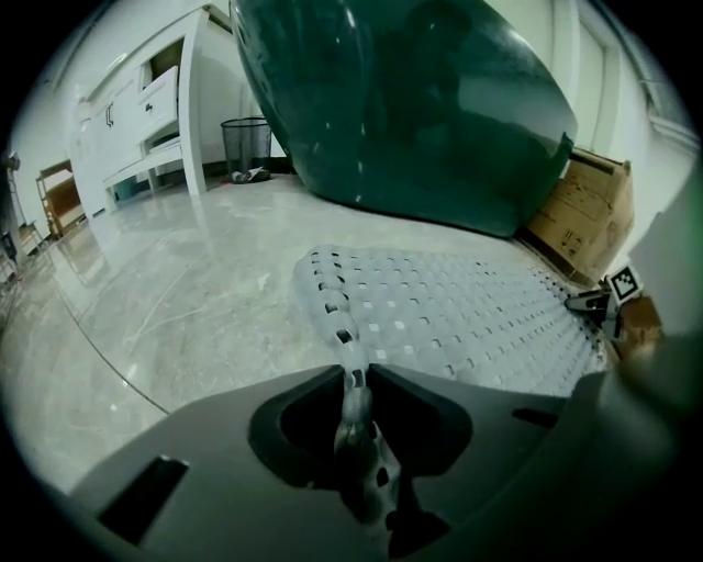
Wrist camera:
Looking through the camera, the waste bin seen at 246,144 is about 22.4 in away.
Of the surface at 344,239 and the surface at 422,225, the one nearer the lens is the surface at 344,239.
The camera is separated from the surface at 270,234 by 9.9 in.
From where the picture was taken, the surface at 390,142 is about 10.1 in away.
As the crow flies, the surface at 344,239 to the surface at 307,236 is 2.4 in.
